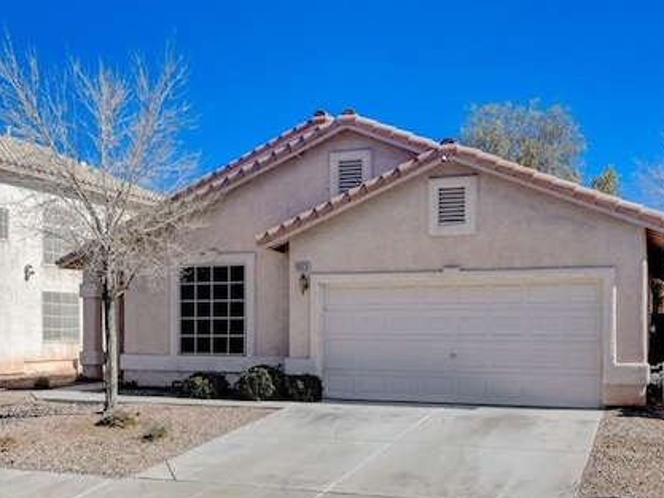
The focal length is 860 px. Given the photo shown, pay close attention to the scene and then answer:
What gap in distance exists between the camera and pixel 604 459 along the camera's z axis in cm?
1052

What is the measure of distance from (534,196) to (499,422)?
160 inches

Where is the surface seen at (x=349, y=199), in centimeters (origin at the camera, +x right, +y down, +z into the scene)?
(32, -91, 1576)

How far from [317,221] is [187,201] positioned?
2821 mm

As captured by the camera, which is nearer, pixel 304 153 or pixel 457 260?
pixel 457 260

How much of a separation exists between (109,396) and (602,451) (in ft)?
24.9

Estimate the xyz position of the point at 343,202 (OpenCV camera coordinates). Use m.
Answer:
(0.20, -0.85, 15.82)

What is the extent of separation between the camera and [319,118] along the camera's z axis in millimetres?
18886

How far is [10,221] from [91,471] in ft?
53.9

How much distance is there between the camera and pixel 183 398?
1626cm

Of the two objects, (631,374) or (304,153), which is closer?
(631,374)

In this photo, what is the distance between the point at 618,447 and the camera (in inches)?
436

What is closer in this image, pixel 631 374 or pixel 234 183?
pixel 631 374

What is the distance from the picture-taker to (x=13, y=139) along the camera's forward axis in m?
15.4

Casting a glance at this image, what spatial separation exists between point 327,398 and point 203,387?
7.80 ft

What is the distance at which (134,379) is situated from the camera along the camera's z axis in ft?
59.8

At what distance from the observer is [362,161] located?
17.9 m

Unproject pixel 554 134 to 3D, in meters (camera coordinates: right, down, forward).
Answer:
(8.39, -4.33, 32.62)

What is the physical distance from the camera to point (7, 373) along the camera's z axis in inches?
974

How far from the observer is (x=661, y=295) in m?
24.9

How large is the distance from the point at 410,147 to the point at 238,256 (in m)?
4.19
